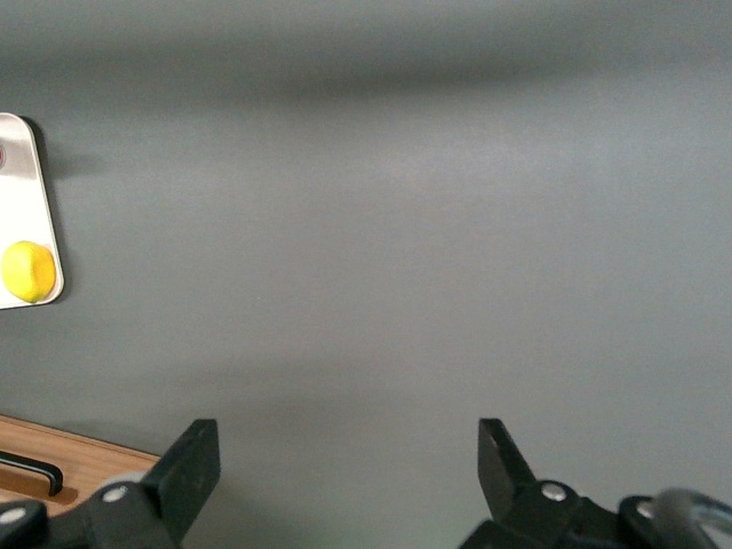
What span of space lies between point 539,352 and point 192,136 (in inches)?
21.45

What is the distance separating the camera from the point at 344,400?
641 mm

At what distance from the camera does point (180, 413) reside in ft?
2.140

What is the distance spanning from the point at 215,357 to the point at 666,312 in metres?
0.619

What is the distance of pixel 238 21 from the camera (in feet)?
1.845

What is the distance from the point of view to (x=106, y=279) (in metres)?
0.617

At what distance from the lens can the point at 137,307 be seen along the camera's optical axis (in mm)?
622

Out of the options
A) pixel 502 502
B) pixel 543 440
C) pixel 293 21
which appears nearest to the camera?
pixel 502 502

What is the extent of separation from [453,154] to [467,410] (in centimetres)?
35.5

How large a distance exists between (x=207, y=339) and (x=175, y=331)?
1.76 inches

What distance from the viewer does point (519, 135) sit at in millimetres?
582

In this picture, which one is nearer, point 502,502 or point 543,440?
point 502,502

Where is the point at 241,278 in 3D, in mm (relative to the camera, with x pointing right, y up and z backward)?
(-178, -10, -615)

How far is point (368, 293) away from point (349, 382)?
13.1 centimetres

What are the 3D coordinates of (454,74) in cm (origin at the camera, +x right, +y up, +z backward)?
(10.3, 24.8, -57.4)

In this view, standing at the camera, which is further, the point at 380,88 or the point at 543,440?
the point at 543,440

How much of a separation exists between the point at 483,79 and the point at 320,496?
618mm

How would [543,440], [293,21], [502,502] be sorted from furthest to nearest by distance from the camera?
[543,440], [293,21], [502,502]

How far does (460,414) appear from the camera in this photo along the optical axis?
64.6cm

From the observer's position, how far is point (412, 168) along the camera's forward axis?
1.940 ft

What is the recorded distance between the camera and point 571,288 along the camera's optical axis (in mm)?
613

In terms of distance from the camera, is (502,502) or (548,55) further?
(548,55)

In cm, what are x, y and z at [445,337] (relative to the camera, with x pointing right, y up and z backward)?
(10.0, -9.2, -62.7)
